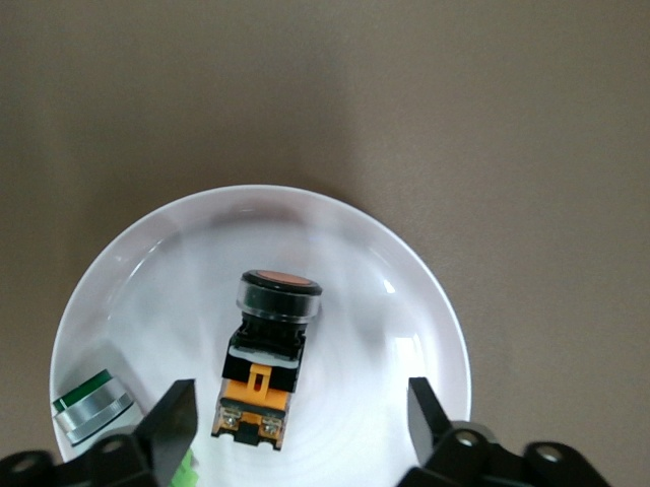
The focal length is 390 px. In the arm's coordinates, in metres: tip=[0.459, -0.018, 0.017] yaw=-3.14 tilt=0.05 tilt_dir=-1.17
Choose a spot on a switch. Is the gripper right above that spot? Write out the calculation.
Switch: pixel (267, 355)
Where the gripper would land: (304, 370)
Offset right in the picture ≈ -0.011 m
Offset up in the picture ≈ 0.018 m
Picture right, in the arm's axes = (cos(yaw), sin(yaw)) = (cos(-3.14), sin(-3.14)) = (-1.000, -0.002)
Picture up, in the arm's axes = (-sin(yaw), cos(yaw)) = (0.002, -1.000)
Move = offset right · picture right + offset up · picture up = -0.011 · (-1.000, -0.002) + 0.018 · (0.002, -1.000) = (0.011, -0.018) m
New position = tip + move = (0.459, -0.018) + (0.011, -0.018) = (0.470, -0.036) m
Length of the move = √(0.011² + (-0.018)²) = 0.021 m
Lined up (within 0.02 m)? 0.021 ≥ 0.02, so no
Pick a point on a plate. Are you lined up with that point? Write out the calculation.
Plate: pixel (391, 326)
Where the gripper would land: (304, 370)
Offset right in the picture ≈ 0.040 m
Offset up in the picture ≈ 0.021 m
Picture right, in the arm's axes = (cos(yaw), sin(yaw)) = (cos(-3.14), sin(-3.14)) = (-1.000, -0.002)
Picture up, in the arm's axes = (-sin(yaw), cos(yaw)) = (0.002, -1.000)
Move = offset right · picture right + offset up · picture up = 0.040 · (-1.000, -0.002) + 0.021 · (0.002, -1.000) = (-0.040, -0.021) m
New position = tip + move = (0.459, -0.018) + (-0.040, -0.021) = (0.419, -0.039) m
Length of the move = √((-0.040)² + (-0.021)²) = 0.045 m
Lined up (within 0.02 m)? 0.045 ≥ 0.02, so no
